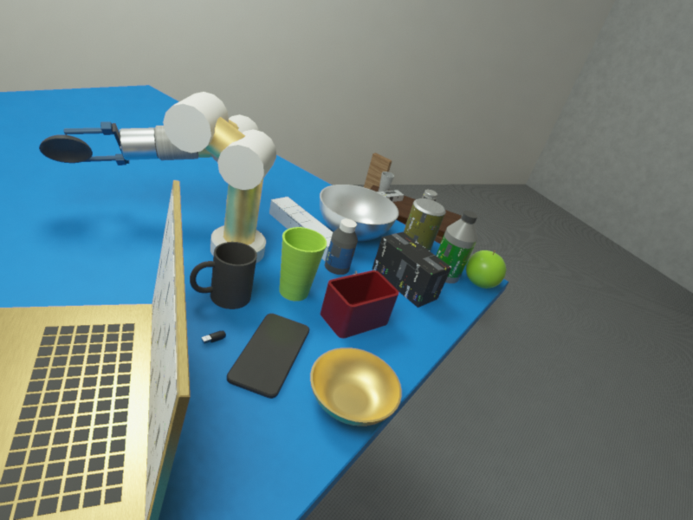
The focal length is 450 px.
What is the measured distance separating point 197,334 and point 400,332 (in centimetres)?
34.1

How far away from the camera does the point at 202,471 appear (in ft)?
1.702

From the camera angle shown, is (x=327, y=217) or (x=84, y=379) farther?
(x=327, y=217)

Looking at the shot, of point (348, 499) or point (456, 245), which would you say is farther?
point (348, 499)

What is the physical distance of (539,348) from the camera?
2418mm

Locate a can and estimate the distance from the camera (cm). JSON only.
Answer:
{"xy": [424, 222], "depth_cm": 99.1}

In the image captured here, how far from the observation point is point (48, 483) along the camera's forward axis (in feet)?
1.511

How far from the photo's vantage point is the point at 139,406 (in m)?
0.554

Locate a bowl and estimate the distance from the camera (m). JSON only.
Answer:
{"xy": [358, 210], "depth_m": 1.101}

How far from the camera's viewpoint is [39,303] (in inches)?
26.24

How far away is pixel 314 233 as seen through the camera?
79.4 cm

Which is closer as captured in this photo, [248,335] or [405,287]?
[248,335]

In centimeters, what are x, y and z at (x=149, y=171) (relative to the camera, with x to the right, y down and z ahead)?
(-46.5, -21.0, 107.3)

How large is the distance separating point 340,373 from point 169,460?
332 mm

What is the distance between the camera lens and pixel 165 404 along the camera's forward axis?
1.318 ft

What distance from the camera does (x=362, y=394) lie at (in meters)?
0.660

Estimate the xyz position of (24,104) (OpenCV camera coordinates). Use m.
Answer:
(-0.863, -0.417, 1.218)

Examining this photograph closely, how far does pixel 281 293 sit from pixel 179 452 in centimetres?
33.3

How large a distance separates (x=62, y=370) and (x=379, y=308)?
459 millimetres

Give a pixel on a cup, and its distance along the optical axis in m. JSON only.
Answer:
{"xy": [300, 262], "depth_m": 0.747}
